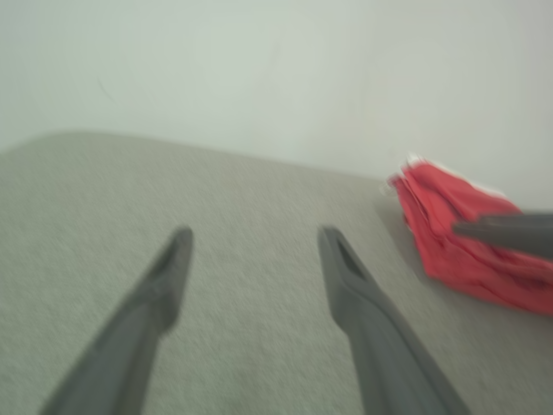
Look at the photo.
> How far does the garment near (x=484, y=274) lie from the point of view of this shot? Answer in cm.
25.7
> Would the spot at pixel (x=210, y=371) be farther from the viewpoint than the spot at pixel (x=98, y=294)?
No.
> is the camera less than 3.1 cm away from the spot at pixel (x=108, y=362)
No.
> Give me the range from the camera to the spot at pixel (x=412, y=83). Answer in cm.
59.3
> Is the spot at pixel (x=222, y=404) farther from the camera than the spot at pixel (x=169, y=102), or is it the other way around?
spot at pixel (x=169, y=102)
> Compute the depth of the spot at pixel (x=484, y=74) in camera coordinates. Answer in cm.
58.7
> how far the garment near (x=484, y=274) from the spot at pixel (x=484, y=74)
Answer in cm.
48.3
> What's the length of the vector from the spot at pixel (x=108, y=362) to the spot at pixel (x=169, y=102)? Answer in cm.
61.8
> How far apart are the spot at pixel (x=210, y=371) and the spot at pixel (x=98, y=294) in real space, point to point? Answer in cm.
9.5
